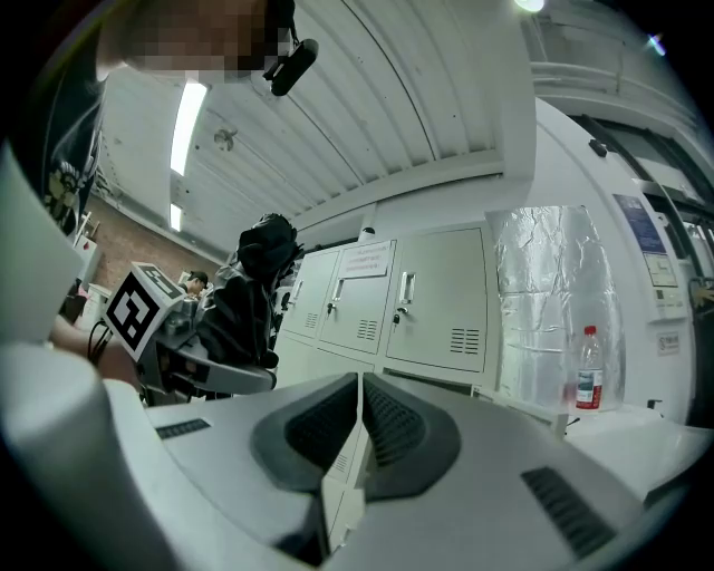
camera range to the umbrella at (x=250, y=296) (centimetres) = 16
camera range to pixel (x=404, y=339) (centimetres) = 45
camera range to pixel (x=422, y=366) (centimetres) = 40
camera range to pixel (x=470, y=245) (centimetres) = 44
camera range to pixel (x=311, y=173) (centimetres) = 151
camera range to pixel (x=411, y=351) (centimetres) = 43
